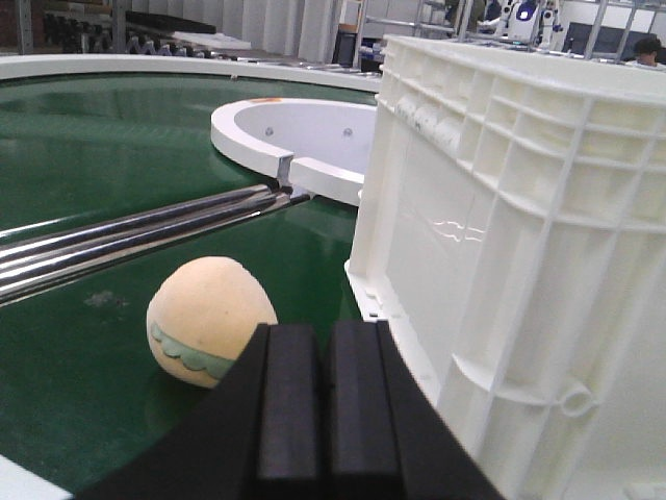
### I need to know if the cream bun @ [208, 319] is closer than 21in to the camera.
Yes.

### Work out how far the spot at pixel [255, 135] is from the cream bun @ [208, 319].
31.1in.

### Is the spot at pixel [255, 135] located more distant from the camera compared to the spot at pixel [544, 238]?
Yes.

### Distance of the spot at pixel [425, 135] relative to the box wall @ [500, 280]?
5.1in.

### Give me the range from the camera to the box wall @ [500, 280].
9.3in.

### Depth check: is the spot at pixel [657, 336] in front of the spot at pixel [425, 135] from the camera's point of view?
Yes.

